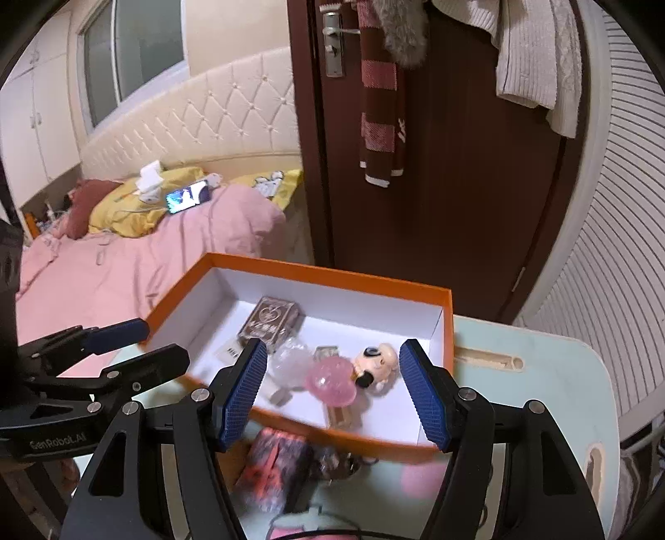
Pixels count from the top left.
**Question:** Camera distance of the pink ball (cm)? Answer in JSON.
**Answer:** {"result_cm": 16.7}

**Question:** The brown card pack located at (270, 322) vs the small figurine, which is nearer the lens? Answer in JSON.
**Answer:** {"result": "small figurine"}

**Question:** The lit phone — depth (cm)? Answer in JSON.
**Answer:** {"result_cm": 70.5}

